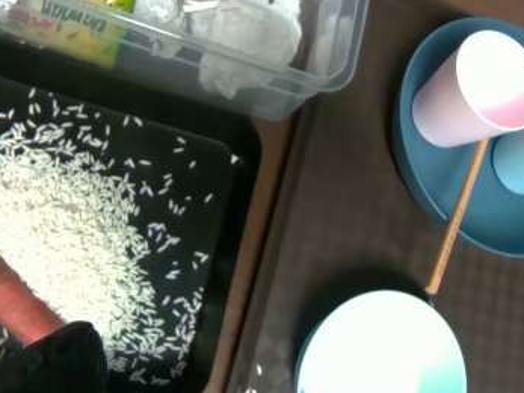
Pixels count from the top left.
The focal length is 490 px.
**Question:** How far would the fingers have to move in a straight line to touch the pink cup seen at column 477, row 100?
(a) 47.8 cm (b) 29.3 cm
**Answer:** b

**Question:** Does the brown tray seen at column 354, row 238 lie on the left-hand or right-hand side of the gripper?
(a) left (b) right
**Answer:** b

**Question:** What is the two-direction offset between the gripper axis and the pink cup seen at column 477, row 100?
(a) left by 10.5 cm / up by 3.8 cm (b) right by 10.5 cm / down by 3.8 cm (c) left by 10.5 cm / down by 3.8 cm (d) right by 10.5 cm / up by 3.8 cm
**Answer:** b

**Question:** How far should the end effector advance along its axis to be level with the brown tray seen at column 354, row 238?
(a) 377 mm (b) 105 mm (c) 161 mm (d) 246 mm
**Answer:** d

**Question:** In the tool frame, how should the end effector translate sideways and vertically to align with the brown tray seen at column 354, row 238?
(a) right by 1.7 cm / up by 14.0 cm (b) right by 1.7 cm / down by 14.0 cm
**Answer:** b

